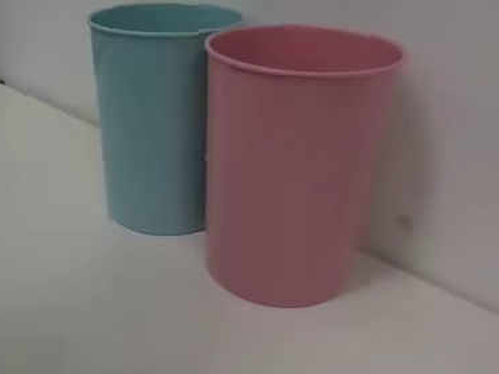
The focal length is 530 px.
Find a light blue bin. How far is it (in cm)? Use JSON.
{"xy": [150, 78], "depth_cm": 49.7}
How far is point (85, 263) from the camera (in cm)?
55.8
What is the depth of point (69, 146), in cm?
81.5
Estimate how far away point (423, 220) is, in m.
0.521
